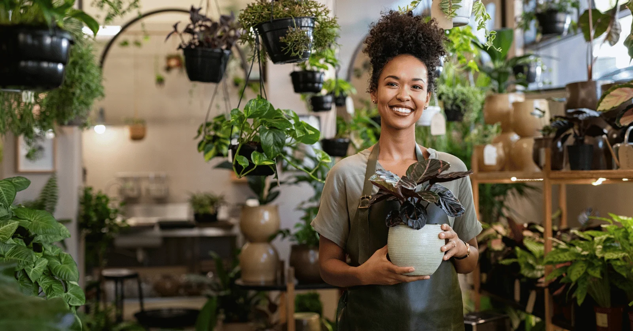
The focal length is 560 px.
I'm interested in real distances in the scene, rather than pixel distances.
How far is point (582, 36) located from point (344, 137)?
1.89 metres

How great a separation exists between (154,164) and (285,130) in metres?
6.93

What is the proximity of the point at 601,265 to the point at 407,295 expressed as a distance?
1053 millimetres

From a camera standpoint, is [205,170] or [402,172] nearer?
[402,172]

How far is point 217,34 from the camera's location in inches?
105

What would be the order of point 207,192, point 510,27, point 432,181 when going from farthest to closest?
point 207,192, point 510,27, point 432,181

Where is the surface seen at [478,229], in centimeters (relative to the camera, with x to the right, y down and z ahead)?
(43, 17, 150)

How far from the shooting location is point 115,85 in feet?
27.6

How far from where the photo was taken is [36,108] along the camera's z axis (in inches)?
140

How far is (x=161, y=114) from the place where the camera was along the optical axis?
8.51 m

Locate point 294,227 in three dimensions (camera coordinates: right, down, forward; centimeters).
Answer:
(-13, 37, 335)

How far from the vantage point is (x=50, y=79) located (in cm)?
139

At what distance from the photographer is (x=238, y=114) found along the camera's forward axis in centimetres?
204

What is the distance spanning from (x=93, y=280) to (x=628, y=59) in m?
4.63

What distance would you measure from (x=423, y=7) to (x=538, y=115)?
2.74 ft

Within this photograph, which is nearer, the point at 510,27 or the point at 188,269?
the point at 510,27

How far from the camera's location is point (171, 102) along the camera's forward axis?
851 cm

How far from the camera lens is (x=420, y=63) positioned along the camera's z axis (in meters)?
1.43

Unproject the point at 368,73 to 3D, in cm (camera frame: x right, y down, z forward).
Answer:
(15, -26, 159)

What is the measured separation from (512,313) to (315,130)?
75.4 inches

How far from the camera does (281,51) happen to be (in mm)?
1979

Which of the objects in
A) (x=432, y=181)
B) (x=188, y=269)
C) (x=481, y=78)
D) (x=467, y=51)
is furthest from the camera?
(x=188, y=269)

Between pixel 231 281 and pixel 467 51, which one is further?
pixel 231 281
